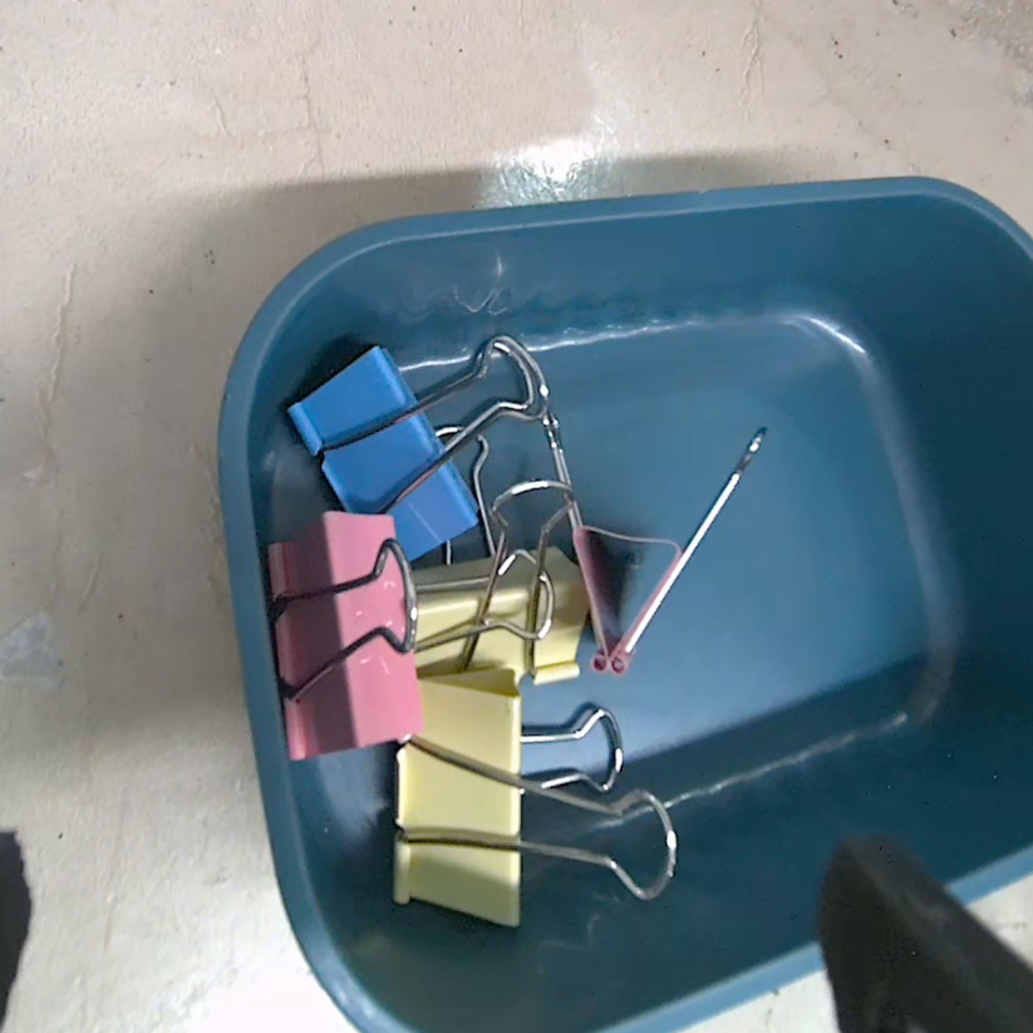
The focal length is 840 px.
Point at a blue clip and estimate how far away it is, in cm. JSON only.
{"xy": [383, 448], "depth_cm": 21.7}
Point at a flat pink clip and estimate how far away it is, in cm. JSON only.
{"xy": [345, 636], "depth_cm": 19.0}
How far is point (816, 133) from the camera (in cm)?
31.1
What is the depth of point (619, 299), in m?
0.249
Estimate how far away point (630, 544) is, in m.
0.251
